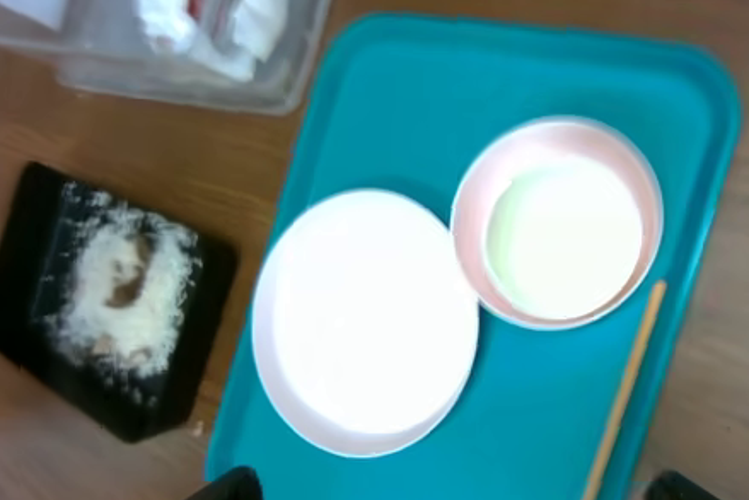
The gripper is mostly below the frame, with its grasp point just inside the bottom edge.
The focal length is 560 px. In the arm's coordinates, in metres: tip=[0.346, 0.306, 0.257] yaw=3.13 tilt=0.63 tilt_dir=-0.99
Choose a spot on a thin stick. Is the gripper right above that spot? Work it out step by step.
Thin stick: at (611, 418)
Spot straight below the gripper: (616, 385)
Error right in the picture: about -0.004 m
Error up in the picture: about -0.021 m
Picture right, in the arm's axes = (cos(yaw), sin(yaw)) = (cos(3.13), sin(3.13)) = (-1.000, 0.012)
Picture up, in the arm's axes = (-sin(yaw), cos(yaw)) = (-0.012, -1.000)
Move = error right * picture right + error up * picture up = -0.004 * (-1.000, 0.012) + (-0.021) * (-0.012, -1.000) = (0.004, 0.021) m
Goal = tip + move = (0.346, 0.306) + (0.004, 0.021) = (0.350, 0.327) m
Distance to move = sqrt(0.004^2 + 0.021^2) = 0.021 m
Lined up (within 0.02 m)? 0.021 >= 0.02, so no
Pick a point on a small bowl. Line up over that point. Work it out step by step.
Small bowl: at (558, 229)
Spot straight below the gripper: (616, 385)
Error right in the picture: about -0.034 m
Error up in the picture: about 0.098 m
Picture right, in the arm's axes = (cos(yaw), sin(yaw)) = (cos(3.13), sin(3.13)) = (-1.000, 0.012)
Picture up, in the arm's axes = (-sin(yaw), cos(yaw)) = (-0.012, -1.000)
Move = error right * picture right + error up * picture up = -0.034 * (-1.000, 0.012) + 0.098 * (-0.012, -1.000) = (0.033, -0.098) m
Goal = tip + move = (0.346, 0.306) + (0.033, -0.098) = (0.379, 0.208) m
Distance to move = sqrt(0.033^2 + (-0.098)^2) = 0.103 m
Lined up before moving (within 0.02 m)? 0.103 >= 0.02, so no
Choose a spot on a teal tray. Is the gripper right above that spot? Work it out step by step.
Teal tray: at (662, 93)
Spot straight below the gripper: (616, 385)
Error right in the picture: about 0.030 m
Error up in the picture: about 0.180 m
Picture right, in the arm's axes = (cos(yaw), sin(yaw)) = (cos(3.13), sin(3.13)) = (-1.000, 0.012)
Picture up, in the arm's axes = (-sin(yaw), cos(yaw)) = (-0.012, -1.000)
Move = error right * picture right + error up * picture up = 0.030 * (-1.000, 0.012) + 0.180 * (-0.012, -1.000) = (-0.032, -0.180) m
Goal = tip + move = (0.346, 0.306) + (-0.032, -0.180) = (0.314, 0.126) m
Distance to move = sqrt((-0.032)^2 + (-0.180)^2) = 0.183 m
Lined up (within 0.02 m)? 0.183 >= 0.02, so no
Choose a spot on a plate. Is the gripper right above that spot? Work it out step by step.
Plate: at (364, 321)
Spot straight below the gripper: (616, 385)
Error right in the picture: about -0.181 m
Error up in the picture: about 0.040 m
Picture right, in the arm's axes = (cos(yaw), sin(yaw)) = (cos(3.13), sin(3.13)) = (-1.000, 0.012)
Picture up, in the arm's axes = (-sin(yaw), cos(yaw)) = (-0.012, -1.000)
Move = error right * picture right + error up * picture up = -0.181 * (-1.000, 0.012) + 0.040 * (-0.012, -1.000) = (0.181, -0.042) m
Goal = tip + move = (0.346, 0.306) + (0.181, -0.042) = (0.527, 0.264) m
Distance to move = sqrt(0.181^2 + (-0.042)^2) = 0.186 m
Lined up (within 0.02 m)? 0.186 >= 0.02, so no
